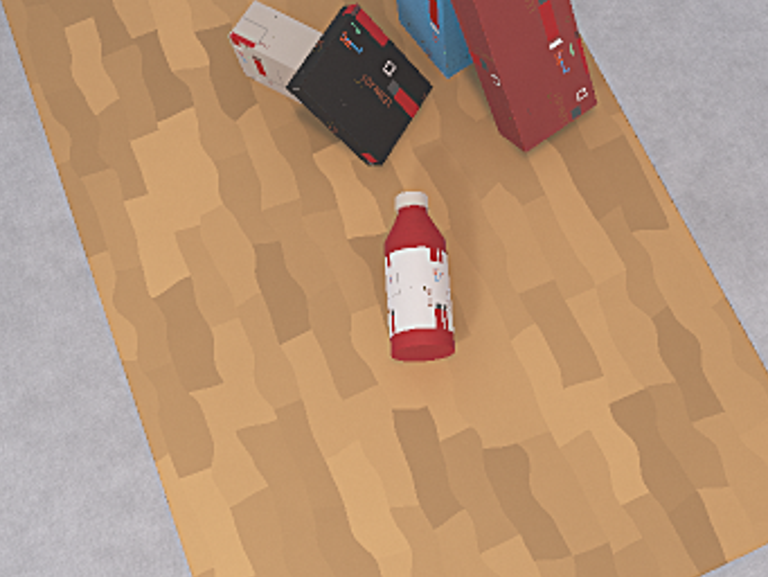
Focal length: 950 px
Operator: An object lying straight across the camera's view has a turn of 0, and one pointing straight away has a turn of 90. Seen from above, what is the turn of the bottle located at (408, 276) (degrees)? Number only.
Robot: 86
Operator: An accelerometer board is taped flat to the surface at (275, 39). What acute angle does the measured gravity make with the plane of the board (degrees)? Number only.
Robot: 90
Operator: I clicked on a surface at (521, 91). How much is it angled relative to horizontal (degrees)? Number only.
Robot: 61
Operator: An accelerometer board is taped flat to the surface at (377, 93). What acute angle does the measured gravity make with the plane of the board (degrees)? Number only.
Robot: 42
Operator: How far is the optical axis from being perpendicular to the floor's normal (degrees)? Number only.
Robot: 70
